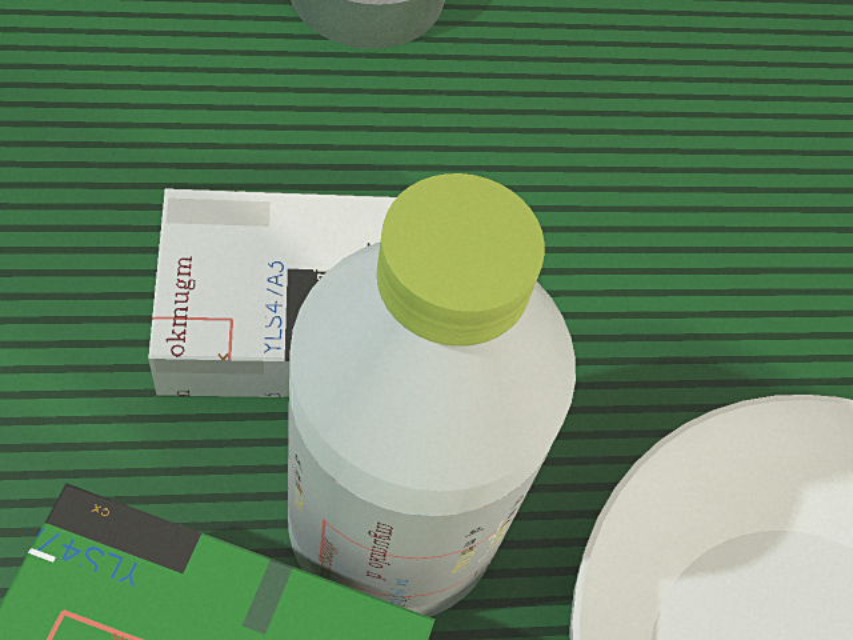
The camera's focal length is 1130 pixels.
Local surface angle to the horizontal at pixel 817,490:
37°
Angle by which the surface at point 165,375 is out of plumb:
0°
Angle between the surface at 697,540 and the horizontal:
32°
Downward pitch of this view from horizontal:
60°
